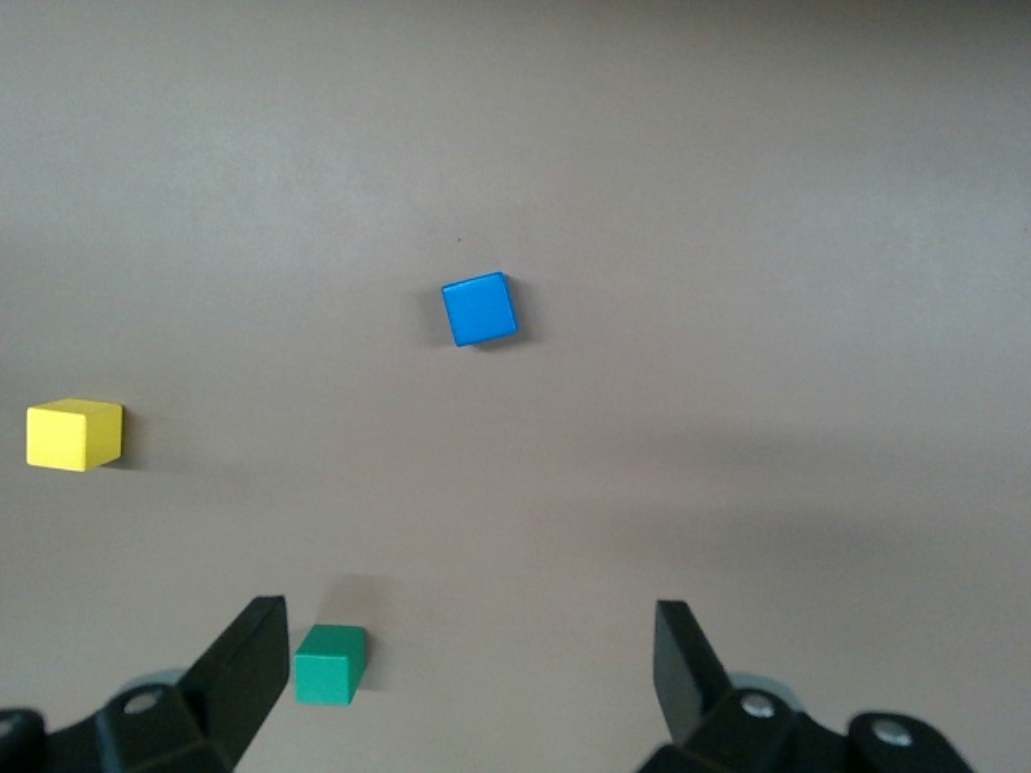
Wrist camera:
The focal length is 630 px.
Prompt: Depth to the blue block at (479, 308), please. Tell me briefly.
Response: About 48.9 centimeters from the camera.

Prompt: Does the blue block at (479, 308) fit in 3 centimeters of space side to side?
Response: no

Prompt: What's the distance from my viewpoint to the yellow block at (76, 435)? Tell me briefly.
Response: About 51.0 centimeters.

